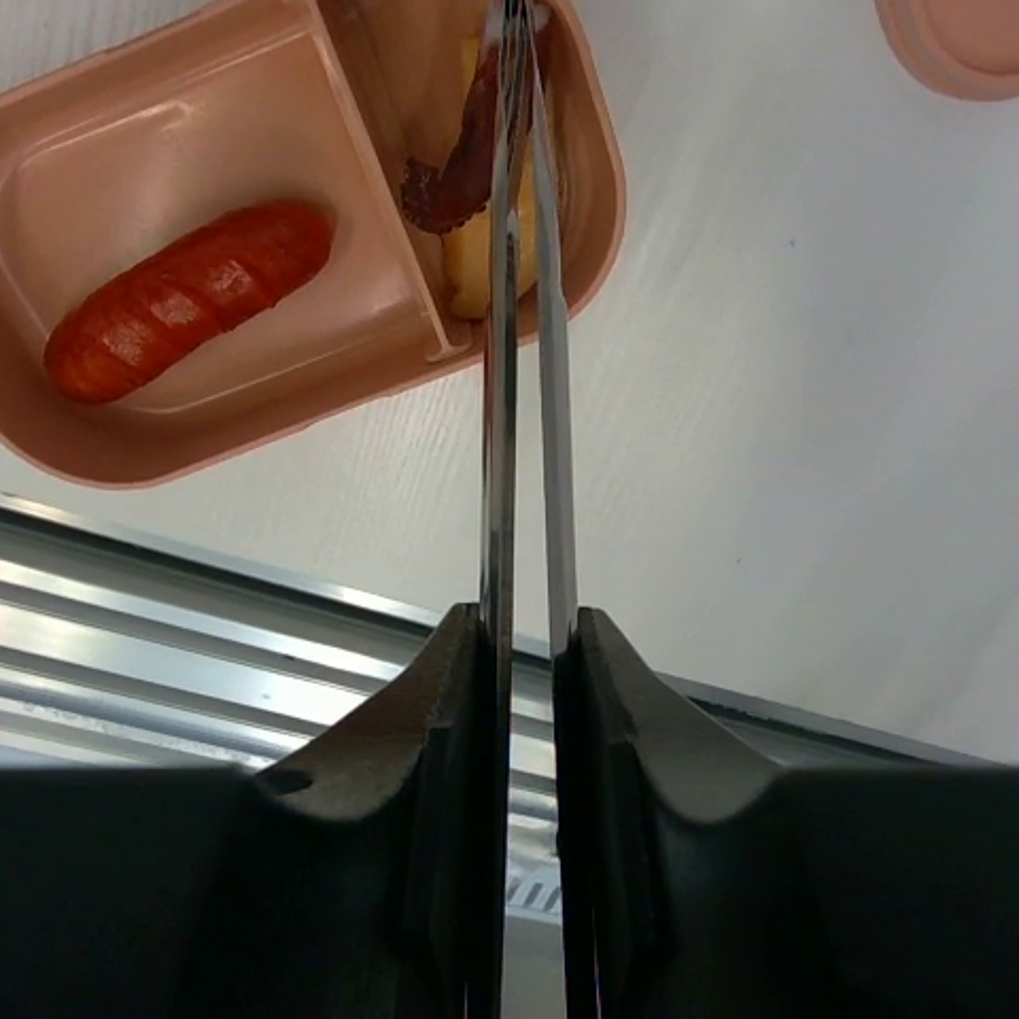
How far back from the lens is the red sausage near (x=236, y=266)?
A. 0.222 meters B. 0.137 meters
A
